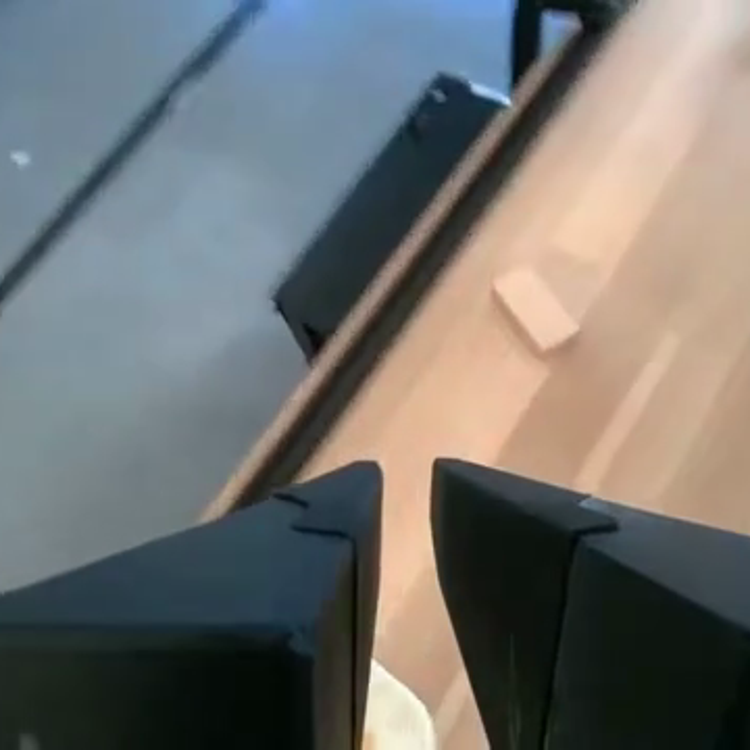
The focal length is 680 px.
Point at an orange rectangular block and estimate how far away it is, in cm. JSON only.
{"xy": [532, 305], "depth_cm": 44.8}
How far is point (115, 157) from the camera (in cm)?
178.8
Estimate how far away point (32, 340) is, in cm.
158.0
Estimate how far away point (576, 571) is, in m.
0.06
